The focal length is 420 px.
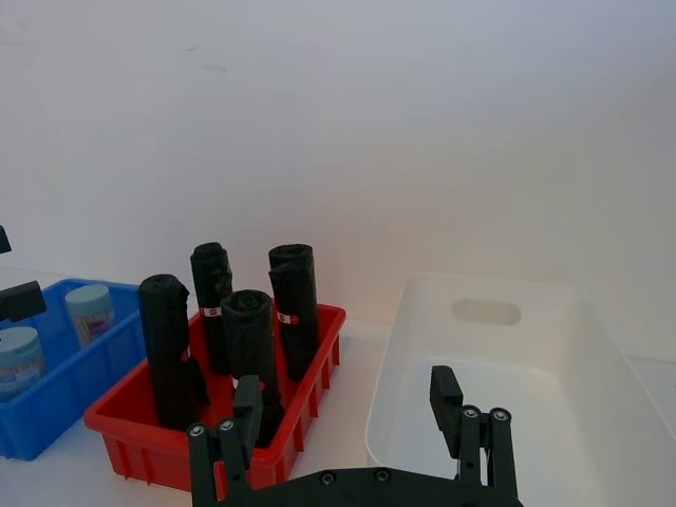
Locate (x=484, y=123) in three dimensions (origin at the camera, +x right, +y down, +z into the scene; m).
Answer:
(0.171, -0.152, 0.479)

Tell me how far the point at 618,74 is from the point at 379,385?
0.399m

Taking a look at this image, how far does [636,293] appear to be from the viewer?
49.9 centimetres

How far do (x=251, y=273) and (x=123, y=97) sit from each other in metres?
0.319

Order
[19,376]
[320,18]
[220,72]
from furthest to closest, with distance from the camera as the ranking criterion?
[220,72] > [320,18] > [19,376]

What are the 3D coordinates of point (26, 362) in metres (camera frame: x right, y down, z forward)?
(-0.324, 0.114, 0.431)

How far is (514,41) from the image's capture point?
17.37 inches

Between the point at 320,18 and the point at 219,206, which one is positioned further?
the point at 219,206

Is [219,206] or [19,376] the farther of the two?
[219,206]

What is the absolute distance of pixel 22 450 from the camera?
384mm

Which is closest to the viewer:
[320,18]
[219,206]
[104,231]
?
[320,18]

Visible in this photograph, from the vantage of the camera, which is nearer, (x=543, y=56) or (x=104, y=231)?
(x=543, y=56)

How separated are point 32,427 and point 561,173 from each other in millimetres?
605

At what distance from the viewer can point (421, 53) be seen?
1.548 feet

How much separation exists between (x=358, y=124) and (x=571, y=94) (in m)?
0.239

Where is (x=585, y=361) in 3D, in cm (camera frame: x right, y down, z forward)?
(24.8, 10.7, 41.0)

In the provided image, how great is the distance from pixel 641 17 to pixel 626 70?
0.047 metres

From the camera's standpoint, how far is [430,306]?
0.505 meters

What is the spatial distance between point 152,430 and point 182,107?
0.435m

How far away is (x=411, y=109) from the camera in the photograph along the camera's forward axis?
1.630 feet

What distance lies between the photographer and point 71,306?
0.513 m

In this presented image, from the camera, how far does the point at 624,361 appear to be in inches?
13.17

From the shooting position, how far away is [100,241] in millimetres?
720
